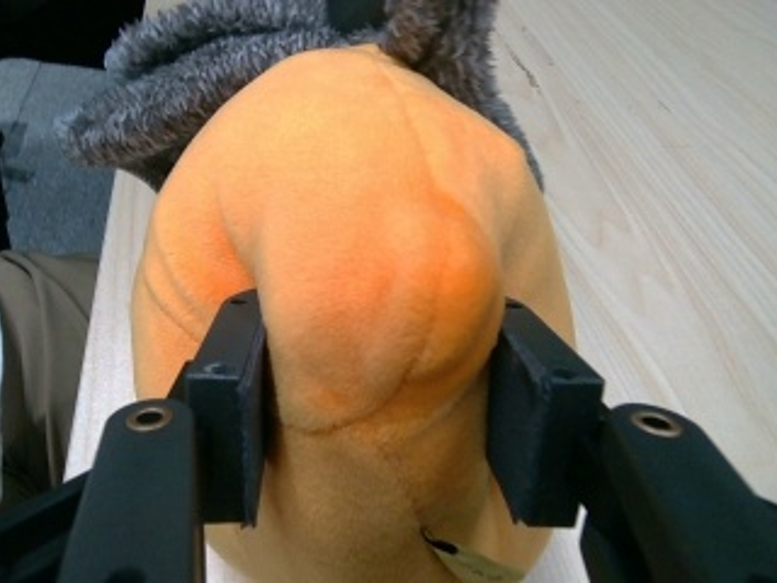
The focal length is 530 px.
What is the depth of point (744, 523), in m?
0.050
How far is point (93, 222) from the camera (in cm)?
116.5
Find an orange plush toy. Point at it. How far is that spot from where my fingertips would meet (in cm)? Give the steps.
Where the fingertips would meet: pixel (359, 322), depth ≈ 11.2 cm
Orange plush toy: pixel (350, 200), depth ≈ 7.9 cm
Forward = object depth - fingertip depth = 7.9 - 11.2 = -3.3 cm
Right of the fingertips ≈ -0.4 cm
Down from the fingertips ≈ -2.0 cm
Total distance = √(forward² + right² + down²) = √((-3.3)² + (-0.4)² + (-2.0)²) = 3.9 cm
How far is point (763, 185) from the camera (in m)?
0.300
